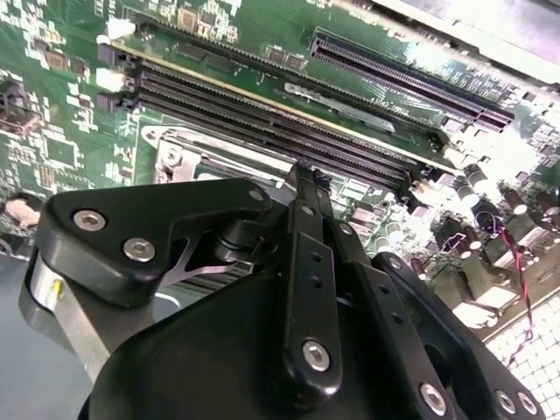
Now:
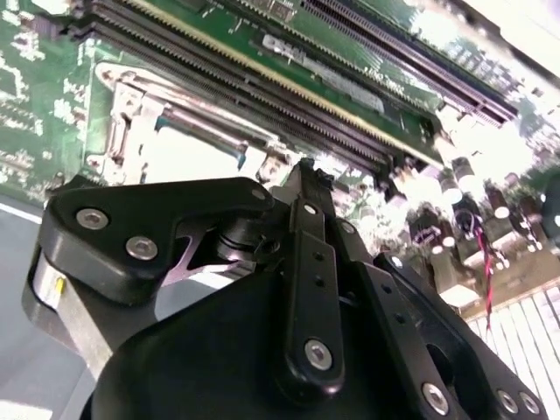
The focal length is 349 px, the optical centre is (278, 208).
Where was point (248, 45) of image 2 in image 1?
[273, 93]
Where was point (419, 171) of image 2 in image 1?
[435, 180]
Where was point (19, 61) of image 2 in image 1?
[77, 135]
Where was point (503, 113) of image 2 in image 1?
[501, 118]
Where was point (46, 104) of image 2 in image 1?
[98, 168]
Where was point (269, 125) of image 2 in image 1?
[295, 159]
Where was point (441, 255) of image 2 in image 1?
[471, 261]
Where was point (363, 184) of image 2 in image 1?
[385, 201]
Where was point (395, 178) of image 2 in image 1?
[415, 191]
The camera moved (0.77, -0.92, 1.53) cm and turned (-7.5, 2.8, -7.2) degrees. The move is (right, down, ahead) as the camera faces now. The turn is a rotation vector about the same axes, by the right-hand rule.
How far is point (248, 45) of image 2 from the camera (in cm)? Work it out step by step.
Same point in image 1: (273, 93)
Lens distortion: small
With the camera's turn undone = (273, 93) rotated by (7.5, -2.8, 7.2) degrees = (273, 39)
Shift in x = 273 - 248 = 25 px
Pixels from centre = 273 - 278 = -5 px
Depth = (focal length * move right - pixels from centre * move ahead) / shift = (349 * 0.77 - (-5) * 1.53) / 25 = (268.73 - (-7.65)) / 25 = 276.38 / 25 = 11.1 cm
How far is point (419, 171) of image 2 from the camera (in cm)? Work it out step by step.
Same point in image 1: (435, 180)
Lens distortion: small
With the camera's turn undone = (435, 180) rotated by (7.5, -2.8, 7.2) degrees = (422, 153)
Shift in y = 153 - 171 = -18 px
Pixels from centre = 153 - 208 = -55 px
Depth = (focal length * move down - pixels from centre * move ahead) / shift = (349 * (-0.92) - (-55) * 1.53) / (-18) = (-321.08 - (-84.15)) / (-18) = -236.93 / (-18) = 13.2 cm
